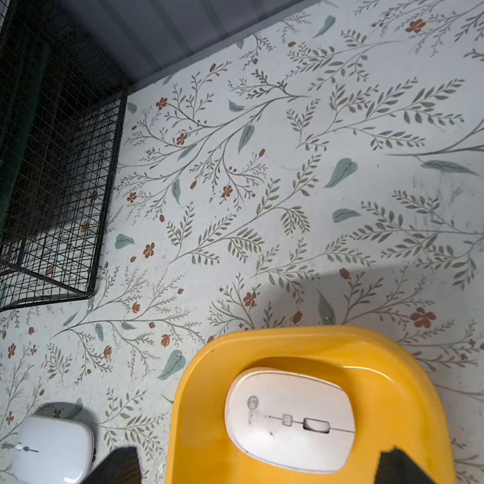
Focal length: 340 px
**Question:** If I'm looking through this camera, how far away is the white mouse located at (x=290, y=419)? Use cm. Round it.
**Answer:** 22 cm or so.

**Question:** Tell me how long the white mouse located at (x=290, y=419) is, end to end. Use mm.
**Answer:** Estimated 91 mm.

